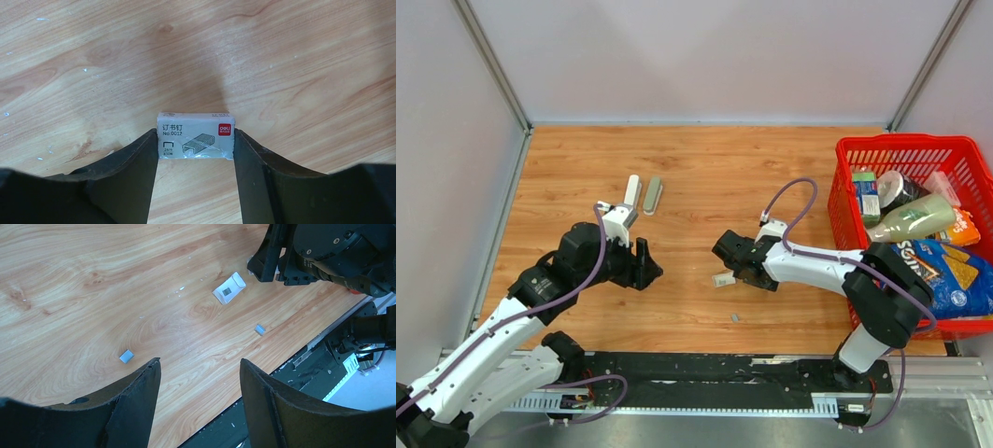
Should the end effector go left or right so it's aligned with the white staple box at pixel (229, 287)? Hmm, right.
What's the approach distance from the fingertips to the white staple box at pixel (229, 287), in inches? 8.1 inches more.
